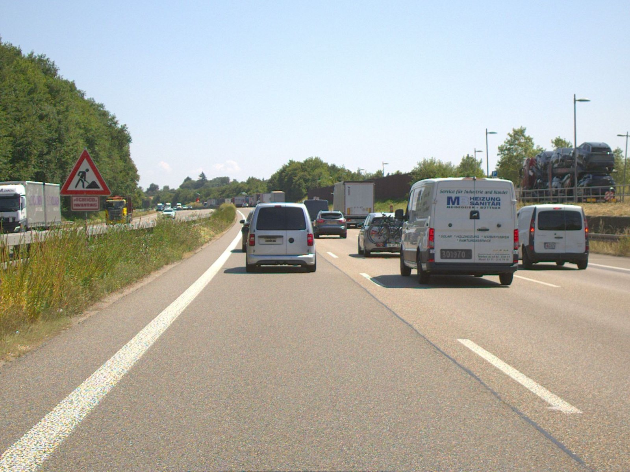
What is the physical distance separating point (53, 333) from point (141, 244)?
583 inches

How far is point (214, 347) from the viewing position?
15319 millimetres

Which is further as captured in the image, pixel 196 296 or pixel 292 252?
pixel 292 252

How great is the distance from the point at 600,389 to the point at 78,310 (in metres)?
9.97

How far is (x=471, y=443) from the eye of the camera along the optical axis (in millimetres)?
9073

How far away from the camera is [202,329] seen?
17.7 m

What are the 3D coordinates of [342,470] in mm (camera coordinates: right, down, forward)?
(168, 1408, 8159)

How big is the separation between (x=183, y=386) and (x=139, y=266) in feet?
55.2

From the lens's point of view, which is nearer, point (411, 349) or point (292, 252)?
point (411, 349)

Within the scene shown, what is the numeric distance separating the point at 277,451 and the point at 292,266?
24153 mm

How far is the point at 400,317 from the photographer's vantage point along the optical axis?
20.0 meters

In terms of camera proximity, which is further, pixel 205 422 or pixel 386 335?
pixel 386 335

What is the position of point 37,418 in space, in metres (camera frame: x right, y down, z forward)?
(-2.09, 1.36, 10.11)

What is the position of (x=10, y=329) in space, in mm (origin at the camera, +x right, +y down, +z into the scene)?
(-3648, 1109, 16092)

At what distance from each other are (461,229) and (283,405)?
1678cm

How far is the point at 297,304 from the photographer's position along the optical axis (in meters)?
22.3

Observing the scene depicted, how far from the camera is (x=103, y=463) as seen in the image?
822 centimetres

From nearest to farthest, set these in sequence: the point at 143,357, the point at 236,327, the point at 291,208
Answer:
the point at 143,357, the point at 236,327, the point at 291,208

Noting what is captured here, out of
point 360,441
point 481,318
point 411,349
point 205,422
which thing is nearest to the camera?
point 360,441

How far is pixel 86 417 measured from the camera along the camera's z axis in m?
10.0

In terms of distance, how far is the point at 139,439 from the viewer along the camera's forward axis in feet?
30.5

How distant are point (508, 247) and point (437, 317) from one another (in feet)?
24.9

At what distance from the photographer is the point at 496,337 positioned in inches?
668
